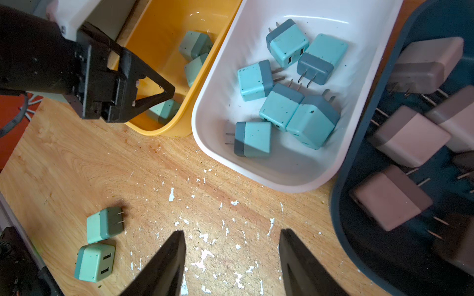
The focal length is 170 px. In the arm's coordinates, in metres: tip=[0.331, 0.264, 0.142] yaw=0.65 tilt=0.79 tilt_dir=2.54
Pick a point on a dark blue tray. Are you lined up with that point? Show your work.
Dark blue tray: pixel (394, 257)
Spot straight below the gripper: (263, 214)
Error right in the image ≈ 0.127 m
Error up in the image ≈ -0.033 m
Image right, in the arm's axes = (cos(yaw), sin(yaw)) = (cos(0.65), sin(0.65)) = (0.796, 0.605)
Image up, in the arm's axes = (-sin(yaw), cos(yaw)) = (-0.605, 0.796)
Move = error right * image right + error up * image up = 0.127 * (0.796, 0.605) + (-0.033) * (-0.605, 0.796) = (0.121, 0.051) m
New position = tip + move = (0.331, 0.264) + (0.121, 0.051) = (0.452, 0.315) m
Distance to move = sqrt(0.121^2 + 0.051^2) = 0.131 m
Lined up (within 0.02 m)? 0.131 >= 0.02, so no
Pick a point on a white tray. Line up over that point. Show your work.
White tray: pixel (298, 168)
Spot straight below the gripper: (263, 214)
Error right in the image ≈ 0.048 m
Error up in the image ≈ 0.053 m
Image right, in the arm's axes = (cos(yaw), sin(yaw)) = (cos(0.65), sin(0.65)) = (0.796, 0.605)
Image up, in the arm's axes = (-sin(yaw), cos(yaw)) = (-0.605, 0.796)
Move = error right * image right + error up * image up = 0.048 * (0.796, 0.605) + 0.053 * (-0.605, 0.796) = (0.006, 0.071) m
New position = tip + move = (0.331, 0.264) + (0.006, 0.071) = (0.337, 0.335) m
Distance to move = sqrt(0.006^2 + 0.071^2) = 0.071 m
Lined up before moving (within 0.02 m)? 0.071 >= 0.02, so no
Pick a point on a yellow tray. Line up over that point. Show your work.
Yellow tray: pixel (168, 19)
Spot straight below the gripper: (263, 214)
Error right in the image ≈ -0.154 m
Error up in the image ≈ 0.315 m
Image right, in the arm's axes = (cos(yaw), sin(yaw)) = (cos(0.65), sin(0.65)) = (0.796, 0.605)
Image up, in the arm's axes = (-sin(yaw), cos(yaw)) = (-0.605, 0.796)
Move = error right * image right + error up * image up = -0.154 * (0.796, 0.605) + 0.315 * (-0.605, 0.796) = (-0.313, 0.158) m
New position = tip + move = (0.331, 0.264) + (-0.313, 0.158) = (0.018, 0.422) m
Distance to move = sqrt((-0.313)^2 + 0.158^2) = 0.351 m
Lined up before moving (within 0.02 m)? 0.351 >= 0.02, so no
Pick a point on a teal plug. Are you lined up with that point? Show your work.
Teal plug: pixel (106, 221)
Spot straight below the gripper: (263, 214)
Error right in the image ≈ -0.234 m
Error up in the image ≈ -0.014 m
Image right, in the arm's axes = (cos(yaw), sin(yaw)) = (cos(0.65), sin(0.65)) = (0.796, 0.605)
Image up, in the arm's axes = (-sin(yaw), cos(yaw)) = (-0.605, 0.796)
Move = error right * image right + error up * image up = -0.234 * (0.796, 0.605) + (-0.014) * (-0.605, 0.796) = (-0.178, -0.153) m
New position = tip + move = (0.331, 0.264) + (-0.178, -0.153) = (0.153, 0.111) m
Distance to move = sqrt((-0.178)^2 + (-0.153)^2) = 0.235 m
Lined up (within 0.02 m)? 0.235 >= 0.02, so no
